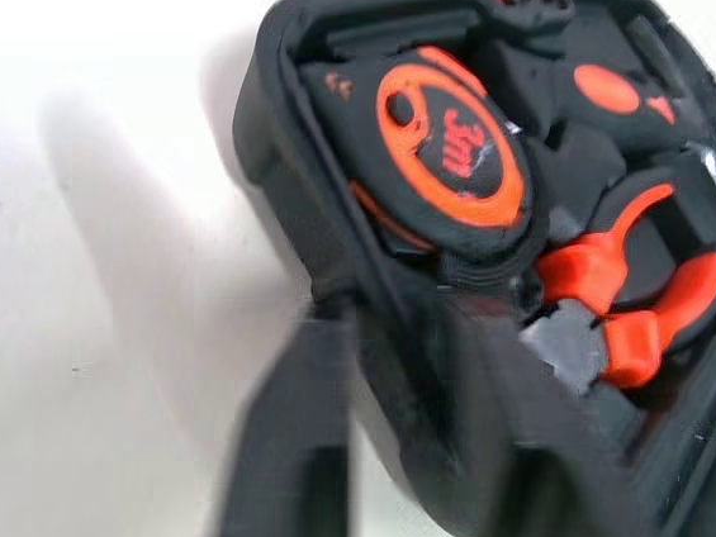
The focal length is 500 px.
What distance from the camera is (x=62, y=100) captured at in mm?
112

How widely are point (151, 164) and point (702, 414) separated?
15.8 centimetres

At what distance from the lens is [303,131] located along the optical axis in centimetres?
10.0

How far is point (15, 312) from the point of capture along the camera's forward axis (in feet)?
0.310

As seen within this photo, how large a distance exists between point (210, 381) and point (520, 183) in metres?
0.088

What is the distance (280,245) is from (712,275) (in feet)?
0.462

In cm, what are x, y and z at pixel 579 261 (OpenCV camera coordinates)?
(5.7, -0.2, 12.8)

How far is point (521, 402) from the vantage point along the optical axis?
67mm

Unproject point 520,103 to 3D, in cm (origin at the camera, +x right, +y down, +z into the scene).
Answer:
(4.8, -4.9, 14.8)

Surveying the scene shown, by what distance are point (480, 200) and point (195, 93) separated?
77 millimetres

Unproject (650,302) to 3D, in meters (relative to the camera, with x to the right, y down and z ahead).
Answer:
(0.091, 0.010, 0.155)

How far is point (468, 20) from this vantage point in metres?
0.149

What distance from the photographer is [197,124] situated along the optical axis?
0.411 ft

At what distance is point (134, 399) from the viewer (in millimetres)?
99

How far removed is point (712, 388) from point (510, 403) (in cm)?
10.8

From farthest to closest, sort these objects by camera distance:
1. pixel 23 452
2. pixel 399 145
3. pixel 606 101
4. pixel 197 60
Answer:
pixel 606 101 > pixel 197 60 > pixel 399 145 > pixel 23 452

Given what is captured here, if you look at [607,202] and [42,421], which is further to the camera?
[607,202]

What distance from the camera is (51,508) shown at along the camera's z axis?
0.284 ft

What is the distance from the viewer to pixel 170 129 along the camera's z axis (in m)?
0.122

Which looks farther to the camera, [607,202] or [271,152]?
[607,202]

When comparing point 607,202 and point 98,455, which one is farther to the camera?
point 607,202

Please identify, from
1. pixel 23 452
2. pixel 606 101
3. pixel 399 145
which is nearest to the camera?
pixel 23 452

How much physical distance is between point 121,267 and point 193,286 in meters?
0.015
